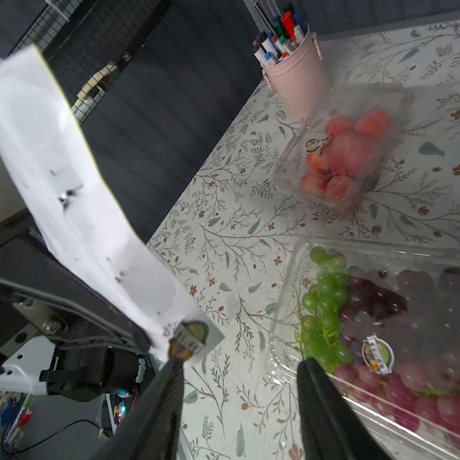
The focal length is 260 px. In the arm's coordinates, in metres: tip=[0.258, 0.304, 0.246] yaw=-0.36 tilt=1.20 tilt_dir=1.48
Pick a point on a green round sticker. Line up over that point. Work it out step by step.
Green round sticker: pixel (191, 337)
Where the gripper would land: (372, 411)
Gap right in the picture ≈ -0.021 m
Gap up in the picture ≈ 0.012 m
Picture right, in the arm's axes = (cos(yaw), sin(yaw)) = (cos(-0.36), sin(-0.36)) = (0.936, -0.352)
Picture up, in the arm's axes = (-sin(yaw), cos(yaw)) = (0.352, 0.936)
Move = gap right × picture right + gap up × picture up = -0.021 × (0.936, -0.352) + 0.012 × (0.352, 0.936) = (-0.015, 0.019) m
Target = tip + move = (0.258, 0.304) + (-0.015, 0.019) = (0.243, 0.323) m
Length of the move = √((-0.015)² + 0.019²) = 0.024 m
Already lined up (within 0.02 m)? 0.024 ≥ 0.02, so no
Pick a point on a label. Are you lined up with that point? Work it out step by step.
Label: pixel (377, 354)
Where the gripper would land: (372, 411)
Gap right in the picture ≈ 0.025 m
Gap up in the picture ≈ 0.028 m
Picture right, in the arm's axes = (cos(yaw), sin(yaw)) = (cos(-0.36), sin(-0.36)) = (0.936, -0.352)
Picture up, in the arm's axes = (-sin(yaw), cos(yaw)) = (0.352, 0.936)
Move = gap right × picture right + gap up × picture up = 0.025 × (0.936, -0.352) + 0.028 × (0.352, 0.936) = (0.033, 0.017) m
Target = tip + move = (0.258, 0.304) + (0.033, 0.017) = (0.291, 0.321) m
Length of the move = √(0.033² + 0.017²) = 0.037 m
Lined up (within 0.02 m)? 0.037 ≥ 0.02, so no
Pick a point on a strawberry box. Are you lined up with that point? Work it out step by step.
Strawberry box: pixel (344, 147)
Where the gripper would land: (372, 411)
Gap right in the picture ≈ 0.048 m (measured parallel to the ground, though from here the point appears left of the landing spot)
Gap up in the picture ≈ 0.256 m
Picture right, in the arm's axes = (cos(yaw), sin(yaw)) = (cos(-0.36), sin(-0.36)) = (0.936, -0.352)
Picture up, in the arm's axes = (-sin(yaw), cos(yaw)) = (0.352, 0.936)
Move = gap right × picture right + gap up × picture up = 0.048 × (0.936, -0.352) + 0.256 × (0.352, 0.936) = (0.135, 0.223) m
Target = tip + move = (0.258, 0.304) + (0.135, 0.223) = (0.393, 0.527) m
Length of the move = √(0.135² + 0.223²) = 0.261 m
Lined up (within 0.02 m)? 0.261 ≥ 0.02, so no
